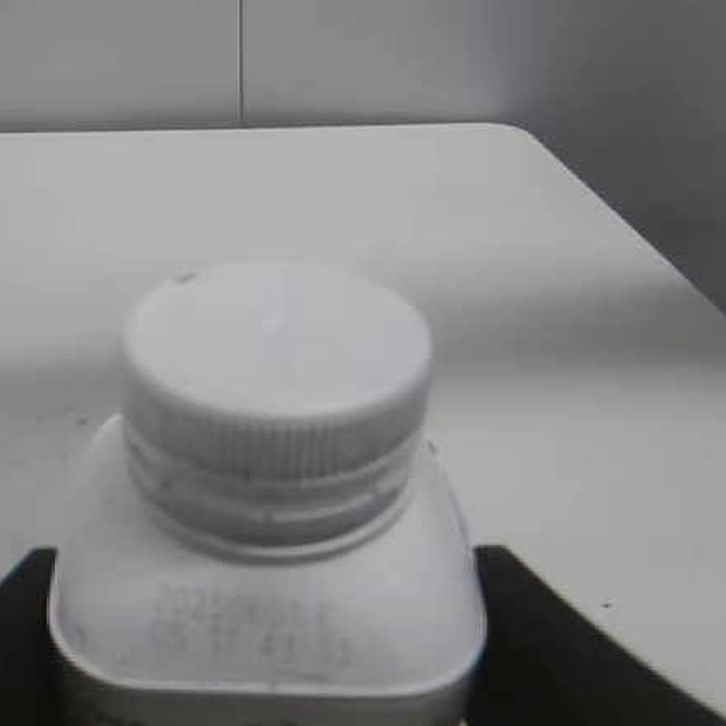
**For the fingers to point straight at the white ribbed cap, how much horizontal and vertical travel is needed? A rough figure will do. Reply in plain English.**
Before approaching the white ribbed cap, the arm must first move 0.00 m right and 0.04 m up.

